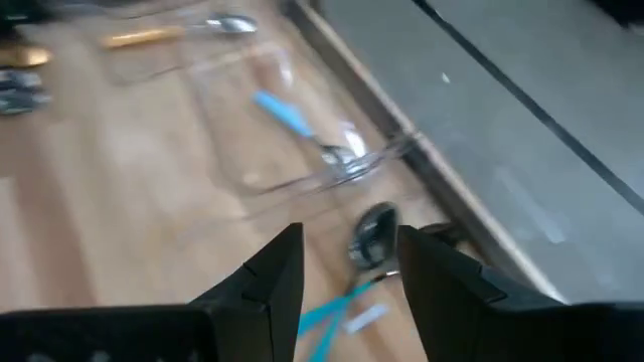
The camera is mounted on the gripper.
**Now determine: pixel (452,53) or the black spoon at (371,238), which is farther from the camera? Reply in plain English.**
Of the pair pixel (452,53) and the black spoon at (371,238), the one farther out is pixel (452,53).

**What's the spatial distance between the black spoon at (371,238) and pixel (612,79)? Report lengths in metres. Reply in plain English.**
distance from the black spoon at (371,238) to pixel (612,79) is roughly 2.218 m

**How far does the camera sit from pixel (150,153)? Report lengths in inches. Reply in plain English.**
From where the picture was taken, pixel (150,153) is about 13.5 in away.

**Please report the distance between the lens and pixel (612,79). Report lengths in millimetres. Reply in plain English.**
The z-distance from the camera to pixel (612,79) is 1791 mm.

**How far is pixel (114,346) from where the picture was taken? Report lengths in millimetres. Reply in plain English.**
Pixel (114,346) is at a depth of 34 mm.

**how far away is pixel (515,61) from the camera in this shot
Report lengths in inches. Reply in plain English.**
Seen from the camera, pixel (515,61) lies at a depth of 71.2 in.

